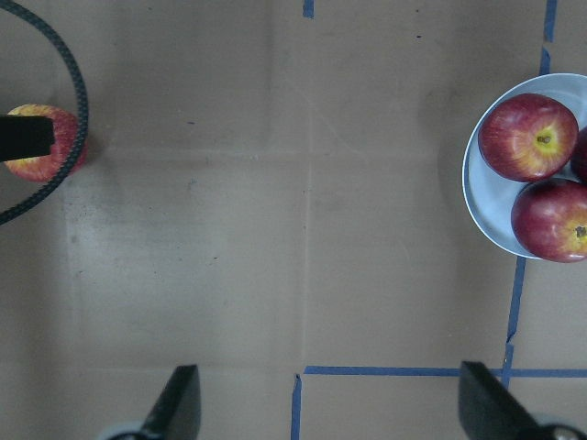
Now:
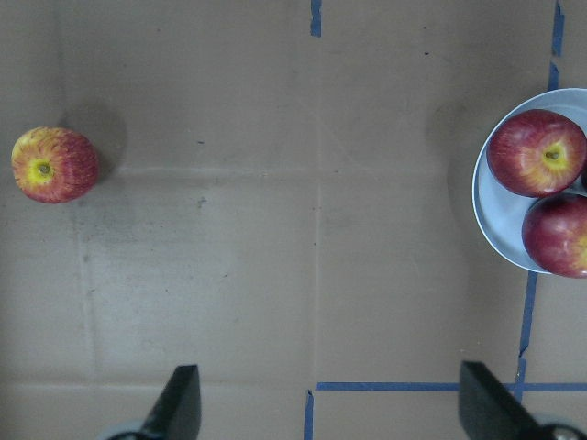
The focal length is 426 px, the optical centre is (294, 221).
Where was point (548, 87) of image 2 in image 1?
[540, 72]
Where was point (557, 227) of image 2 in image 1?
[545, 211]
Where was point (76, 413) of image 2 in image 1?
[63, 396]
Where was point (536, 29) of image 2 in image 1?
[528, 14]
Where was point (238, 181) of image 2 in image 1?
[228, 162]
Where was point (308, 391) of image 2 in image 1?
[296, 375]
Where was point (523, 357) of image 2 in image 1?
[510, 343]
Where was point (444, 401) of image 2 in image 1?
[432, 386]
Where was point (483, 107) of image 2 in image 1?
[475, 92]
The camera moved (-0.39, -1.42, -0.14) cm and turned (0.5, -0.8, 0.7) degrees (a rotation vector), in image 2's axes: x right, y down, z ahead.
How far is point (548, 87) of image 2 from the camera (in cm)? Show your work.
Same point in image 1: (540, 72)
Lens distortion: small
Without the rotation = (540, 72) rotated by (-0.5, 0.8, -0.7) degrees = (545, 72)
Disparity in y = 72 - 87 = -15 px
Pixels from centre = 72 - 221 = -149 px
Depth = (focal length * move down - pixels from centre * move ahead) / disparity = (426 * (-1.42) - (-149) * (-0.14)) / (-15) = (-604.92 - 20.86) / (-15) = -625.78 / (-15) = 41.7 cm
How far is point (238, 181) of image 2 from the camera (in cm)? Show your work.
Same point in image 1: (228, 162)
Lens distortion: small
Without the rotation = (228, 162) rotated by (-0.5, 0.8, -0.7) degrees = (233, 167)
Disparity in y = 167 - 181 = -14 px
Pixels from centre = 167 - 221 = -54 px
Depth = (focal length * move down - pixels from centre * move ahead) / disparity = (426 * (-1.42) - (-54) * (-0.14)) / (-14) = (-604.92 - 7.56) / (-14) = -612.48 / (-14) = 43.7 cm
